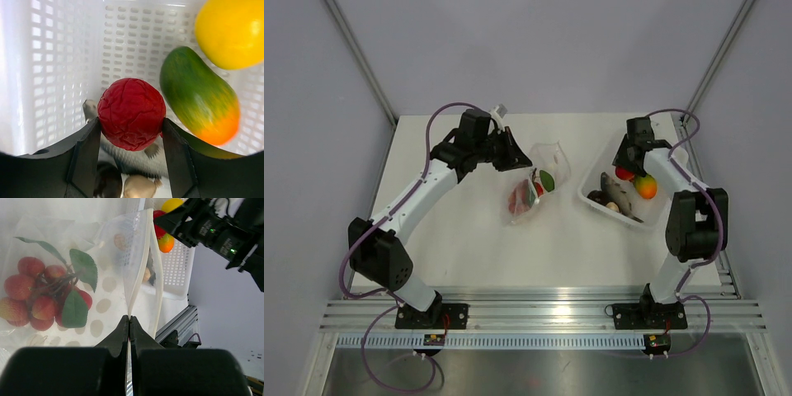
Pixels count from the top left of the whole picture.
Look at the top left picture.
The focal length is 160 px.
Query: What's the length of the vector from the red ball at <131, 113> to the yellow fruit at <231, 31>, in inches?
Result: roughly 4 inches
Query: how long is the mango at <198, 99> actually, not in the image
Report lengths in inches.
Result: roughly 4 inches
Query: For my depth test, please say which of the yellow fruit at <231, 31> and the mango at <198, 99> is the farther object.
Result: the mango
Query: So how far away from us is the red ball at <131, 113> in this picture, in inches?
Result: roughly 5 inches
